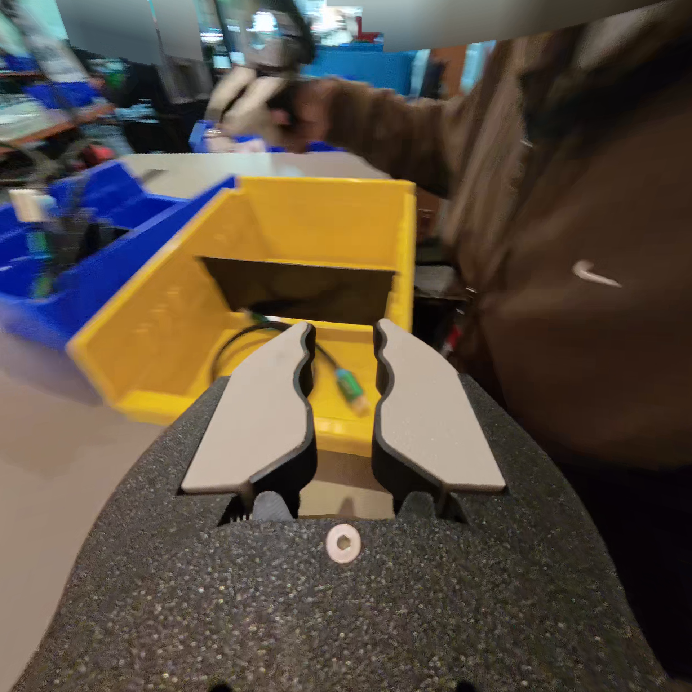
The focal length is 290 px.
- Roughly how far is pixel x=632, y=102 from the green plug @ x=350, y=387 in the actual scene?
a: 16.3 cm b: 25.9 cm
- b: 25.9 cm
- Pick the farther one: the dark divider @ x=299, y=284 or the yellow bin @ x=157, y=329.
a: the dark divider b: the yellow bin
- a: the dark divider
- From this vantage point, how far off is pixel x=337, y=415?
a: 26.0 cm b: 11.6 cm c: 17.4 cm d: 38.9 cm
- a: 26.0 cm
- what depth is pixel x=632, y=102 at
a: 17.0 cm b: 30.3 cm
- a: 17.0 cm
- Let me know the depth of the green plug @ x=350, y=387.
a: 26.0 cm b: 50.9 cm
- a: 26.0 cm
